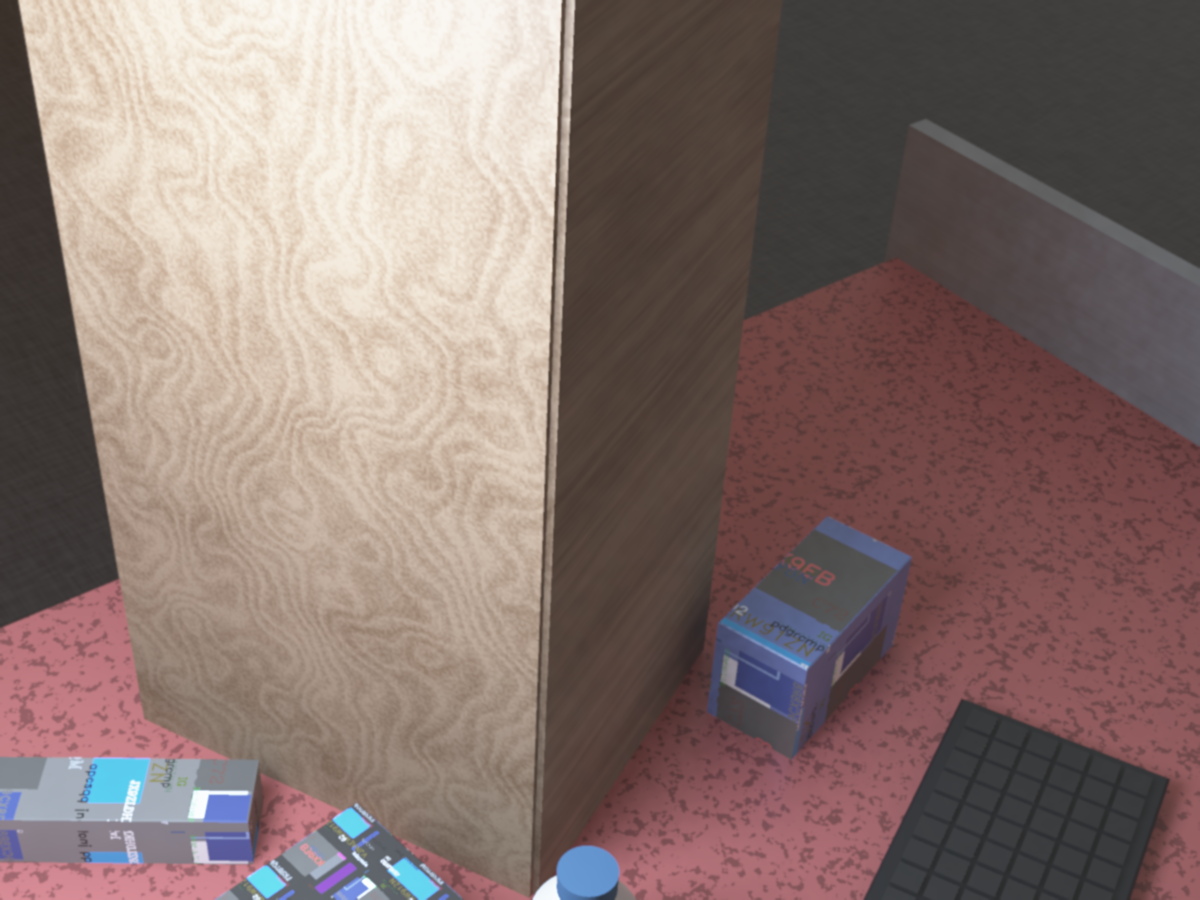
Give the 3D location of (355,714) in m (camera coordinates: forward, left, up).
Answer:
(0.916, 0.132, -0.143)

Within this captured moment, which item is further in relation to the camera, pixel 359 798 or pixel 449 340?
pixel 359 798

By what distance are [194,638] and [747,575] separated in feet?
1.26

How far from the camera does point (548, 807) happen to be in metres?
0.90

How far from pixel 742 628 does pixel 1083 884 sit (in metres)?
0.24

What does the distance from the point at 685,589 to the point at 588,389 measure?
281 millimetres

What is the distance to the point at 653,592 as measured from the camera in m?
0.95

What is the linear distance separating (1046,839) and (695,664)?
0.793 ft

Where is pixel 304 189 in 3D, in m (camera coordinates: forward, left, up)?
(0.721, 0.126, 0.111)

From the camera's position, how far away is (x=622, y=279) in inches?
29.36

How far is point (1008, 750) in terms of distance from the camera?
39.89 inches

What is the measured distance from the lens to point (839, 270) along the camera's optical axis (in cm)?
261.9

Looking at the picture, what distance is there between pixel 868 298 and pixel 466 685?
689mm

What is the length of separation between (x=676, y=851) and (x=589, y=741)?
92mm

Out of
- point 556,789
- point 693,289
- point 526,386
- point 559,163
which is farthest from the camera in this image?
point 556,789

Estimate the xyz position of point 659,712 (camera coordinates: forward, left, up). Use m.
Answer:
(1.043, -0.037, -0.162)

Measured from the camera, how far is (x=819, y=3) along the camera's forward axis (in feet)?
11.19

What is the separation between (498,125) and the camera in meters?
0.65

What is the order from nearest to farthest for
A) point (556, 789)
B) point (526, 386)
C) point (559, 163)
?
point (559, 163), point (526, 386), point (556, 789)

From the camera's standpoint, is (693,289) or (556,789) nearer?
(693,289)

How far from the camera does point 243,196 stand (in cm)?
74.0

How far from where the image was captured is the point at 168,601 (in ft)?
3.09

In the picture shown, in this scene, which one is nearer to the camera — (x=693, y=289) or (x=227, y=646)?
(x=693, y=289)
